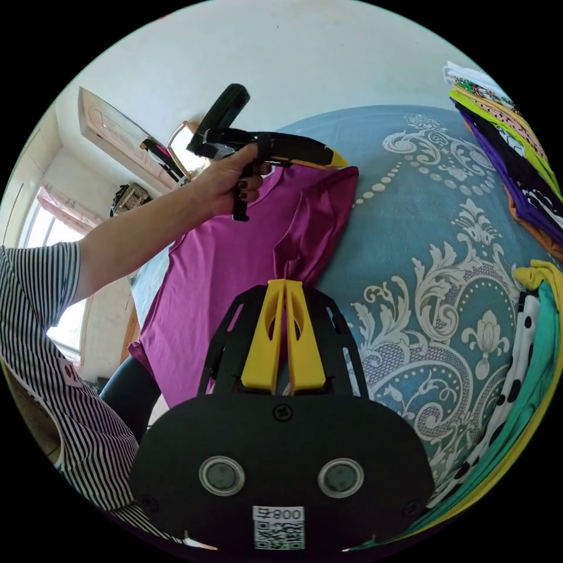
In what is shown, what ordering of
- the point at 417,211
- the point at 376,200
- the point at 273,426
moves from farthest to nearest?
the point at 376,200
the point at 417,211
the point at 273,426

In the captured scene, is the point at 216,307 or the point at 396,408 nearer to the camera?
the point at 396,408

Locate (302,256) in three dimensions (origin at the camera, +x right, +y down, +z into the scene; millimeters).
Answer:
(33, -53, 281)

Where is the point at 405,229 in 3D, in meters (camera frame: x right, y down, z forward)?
(0.188, -0.090, 0.206)

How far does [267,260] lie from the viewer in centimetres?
33.5

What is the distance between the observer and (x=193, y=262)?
529 mm

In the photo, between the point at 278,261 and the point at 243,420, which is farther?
the point at 278,261

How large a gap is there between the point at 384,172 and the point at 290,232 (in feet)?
0.812

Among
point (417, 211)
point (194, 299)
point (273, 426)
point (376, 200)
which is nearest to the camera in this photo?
point (273, 426)

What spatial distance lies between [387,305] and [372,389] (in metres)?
0.107

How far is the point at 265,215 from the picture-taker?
0.400 meters

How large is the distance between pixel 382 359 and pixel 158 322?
28.18 inches

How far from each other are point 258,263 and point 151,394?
72.5cm

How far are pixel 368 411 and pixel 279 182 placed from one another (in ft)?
1.659

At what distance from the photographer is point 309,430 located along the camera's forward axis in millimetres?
40

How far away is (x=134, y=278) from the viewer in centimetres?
118.5

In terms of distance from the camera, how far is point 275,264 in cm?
29.6

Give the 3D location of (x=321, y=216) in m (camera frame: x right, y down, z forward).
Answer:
(0.072, -0.134, 0.293)

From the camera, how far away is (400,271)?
192mm

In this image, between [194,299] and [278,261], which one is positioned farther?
[194,299]

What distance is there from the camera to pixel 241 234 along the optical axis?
42.3 centimetres

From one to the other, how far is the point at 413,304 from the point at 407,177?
25.6cm

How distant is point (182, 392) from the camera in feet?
1.062
